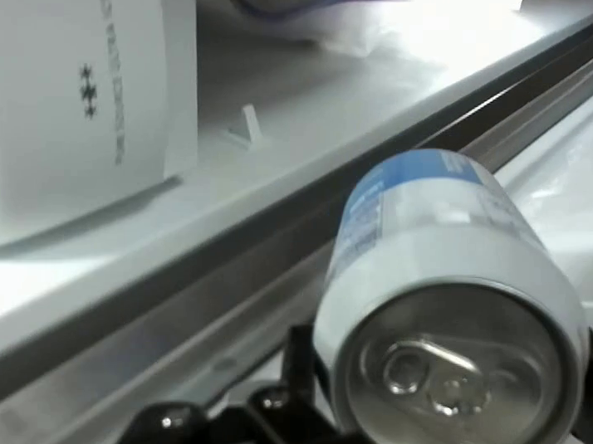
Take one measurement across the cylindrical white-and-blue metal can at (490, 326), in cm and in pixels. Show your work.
Real span ≈ 6.5 cm
Endpoints: (325, 280), (588, 354)
Span in pixels = √((588 - 325)² + (354 - 280)²) = 273 px
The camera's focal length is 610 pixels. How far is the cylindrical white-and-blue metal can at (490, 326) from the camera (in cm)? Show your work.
Distance from the camera = focal length × real span / span in pixels = 610 × 6.5 / 273 = 14.5 cm
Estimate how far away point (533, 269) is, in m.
0.142
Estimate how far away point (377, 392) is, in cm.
14.8
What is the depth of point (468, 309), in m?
0.140
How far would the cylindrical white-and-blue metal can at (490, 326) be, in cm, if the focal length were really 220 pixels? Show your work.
Distance from the camera = focal length × real span / span in pixels = 220 × 6.5 / 273 = 5.2 cm
